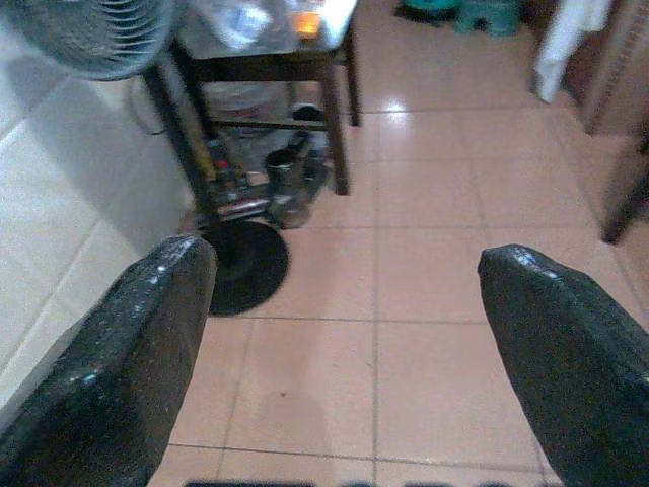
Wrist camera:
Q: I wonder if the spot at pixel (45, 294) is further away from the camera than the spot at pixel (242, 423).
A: Nope.
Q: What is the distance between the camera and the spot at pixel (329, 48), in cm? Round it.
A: Approximately 86 cm.
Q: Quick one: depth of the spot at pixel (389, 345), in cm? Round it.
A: Approximately 87 cm.
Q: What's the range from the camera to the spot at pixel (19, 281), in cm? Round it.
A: Approximately 65 cm.
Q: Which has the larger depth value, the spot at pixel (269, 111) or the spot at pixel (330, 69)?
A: The spot at pixel (269, 111).
